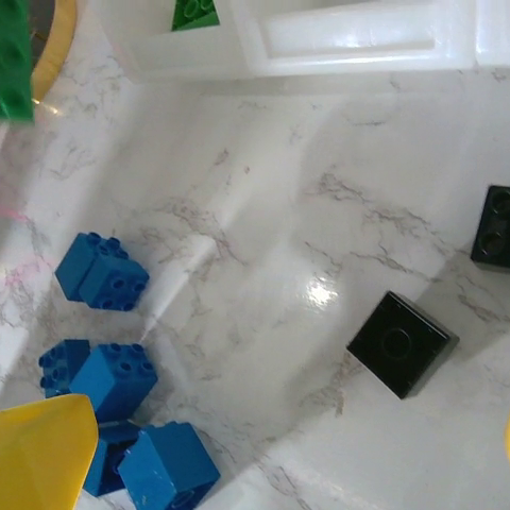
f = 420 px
(1) How far ahead of the fingertips, in the direction they point, is the small blue plastic brick near 167,470? Tell me briefly.
Solution: Approx. 3.0 inches.
(2) Forward distance along the gripper's axis, fingertips to the blue lego near 61,361? Tell me briefly.
Solution: 6.7 inches.
(3) Gripper-to-small blue plastic brick near 167,470 alignment offset, please. Answer in a sentence.
Solution: Adjust 2.7 inches to the left and 4.5 inches down.
(4) I need to line up with the blue lego near 61,361. How far sideways? Tell me briefly.
Solution: 6.9 inches to the left, approximately.
